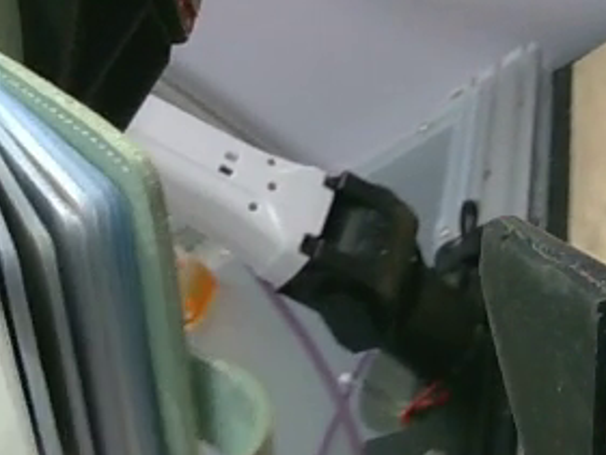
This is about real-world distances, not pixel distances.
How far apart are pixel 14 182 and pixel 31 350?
0.096 feet

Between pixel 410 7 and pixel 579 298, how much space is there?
2.174 feet

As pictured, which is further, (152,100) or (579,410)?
(152,100)

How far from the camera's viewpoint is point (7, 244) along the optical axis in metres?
0.143

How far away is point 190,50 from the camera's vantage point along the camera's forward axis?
837 millimetres

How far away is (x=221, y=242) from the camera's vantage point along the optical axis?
522 millimetres

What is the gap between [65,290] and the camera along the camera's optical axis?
0.140m

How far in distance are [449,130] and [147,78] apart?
543mm

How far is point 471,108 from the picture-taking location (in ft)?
2.534

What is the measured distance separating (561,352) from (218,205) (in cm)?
39.5

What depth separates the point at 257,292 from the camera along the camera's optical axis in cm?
92.5

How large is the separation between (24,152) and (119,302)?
0.032 m

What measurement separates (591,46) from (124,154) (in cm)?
66.6

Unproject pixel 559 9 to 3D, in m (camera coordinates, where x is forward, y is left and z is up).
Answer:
(0.710, -0.214, 0.182)

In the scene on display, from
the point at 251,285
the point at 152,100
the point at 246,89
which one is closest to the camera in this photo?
the point at 152,100

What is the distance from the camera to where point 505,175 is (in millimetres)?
679

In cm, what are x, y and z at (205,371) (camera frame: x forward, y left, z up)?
(15.4, 1.8, -2.6)

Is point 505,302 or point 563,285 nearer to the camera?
point 563,285

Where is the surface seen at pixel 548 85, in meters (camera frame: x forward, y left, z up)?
(0.719, -0.205, 0.120)

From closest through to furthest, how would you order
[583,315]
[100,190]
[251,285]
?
[583,315], [100,190], [251,285]

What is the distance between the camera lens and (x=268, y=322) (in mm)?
863

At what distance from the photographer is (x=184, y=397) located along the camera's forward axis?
15.0 cm

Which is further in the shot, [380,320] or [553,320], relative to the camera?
[380,320]
